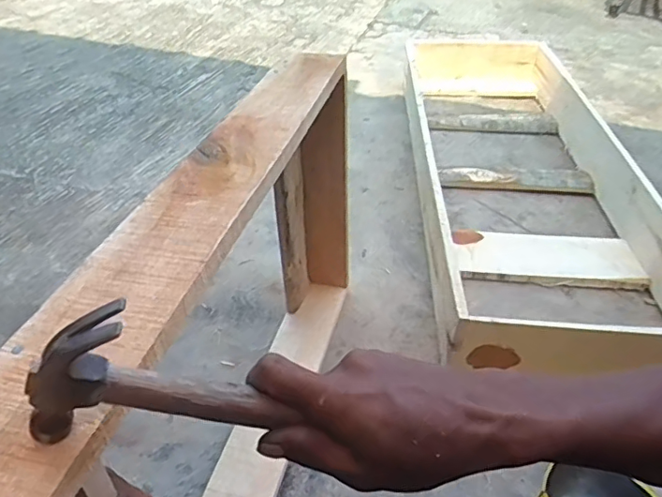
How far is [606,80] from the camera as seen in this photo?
2056mm

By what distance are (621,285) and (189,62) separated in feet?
5.49

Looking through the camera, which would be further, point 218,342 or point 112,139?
point 112,139

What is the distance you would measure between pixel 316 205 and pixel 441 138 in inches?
32.52

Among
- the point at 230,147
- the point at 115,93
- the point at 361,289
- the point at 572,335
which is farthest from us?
the point at 115,93

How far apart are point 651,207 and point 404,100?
0.94m

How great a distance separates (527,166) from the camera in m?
1.45

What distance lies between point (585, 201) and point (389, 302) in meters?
0.64

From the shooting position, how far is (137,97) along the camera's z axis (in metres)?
1.79

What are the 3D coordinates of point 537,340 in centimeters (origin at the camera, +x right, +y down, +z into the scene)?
(33.4, 14.9, 87.0)

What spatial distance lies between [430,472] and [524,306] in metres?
0.86

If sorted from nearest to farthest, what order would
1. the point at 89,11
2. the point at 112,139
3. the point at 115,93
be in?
the point at 112,139 → the point at 115,93 → the point at 89,11

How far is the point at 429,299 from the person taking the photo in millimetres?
1101

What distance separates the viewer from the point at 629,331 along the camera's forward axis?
0.83 meters

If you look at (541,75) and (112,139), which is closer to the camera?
(112,139)

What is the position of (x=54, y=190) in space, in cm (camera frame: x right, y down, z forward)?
(-70.1, -14.6, 135.6)

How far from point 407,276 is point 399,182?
35.5cm

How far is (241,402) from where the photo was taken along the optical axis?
0.989 ft

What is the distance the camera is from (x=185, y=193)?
50.6 cm

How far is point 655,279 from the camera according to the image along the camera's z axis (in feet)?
3.56

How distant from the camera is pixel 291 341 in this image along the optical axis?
3.227ft

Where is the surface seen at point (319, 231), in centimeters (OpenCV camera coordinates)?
(-2.1, -3.2, 100.8)

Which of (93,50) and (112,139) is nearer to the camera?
(112,139)
